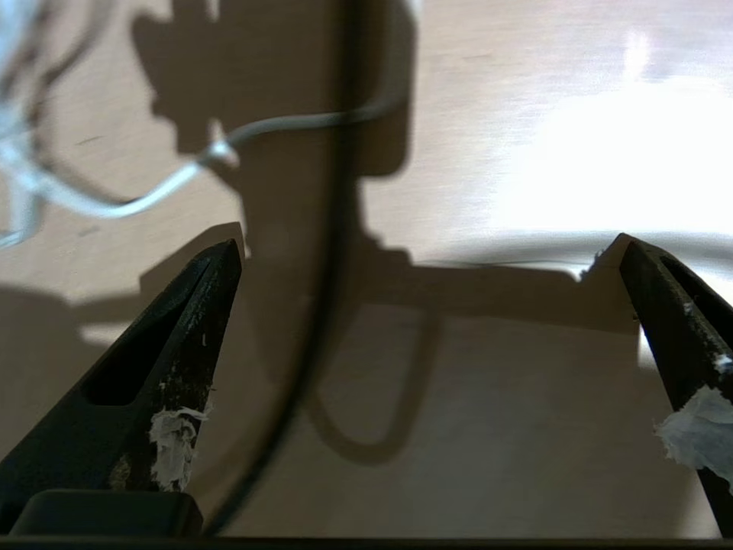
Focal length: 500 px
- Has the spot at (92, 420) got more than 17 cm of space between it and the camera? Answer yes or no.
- no
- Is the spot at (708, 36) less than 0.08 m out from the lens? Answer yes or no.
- no
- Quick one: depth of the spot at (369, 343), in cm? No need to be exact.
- Around 14 cm.
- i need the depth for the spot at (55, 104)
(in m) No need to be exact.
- It's 0.14 m away.
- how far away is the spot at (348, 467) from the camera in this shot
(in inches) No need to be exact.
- Close to 6 in.
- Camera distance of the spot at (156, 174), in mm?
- 143 mm or so.
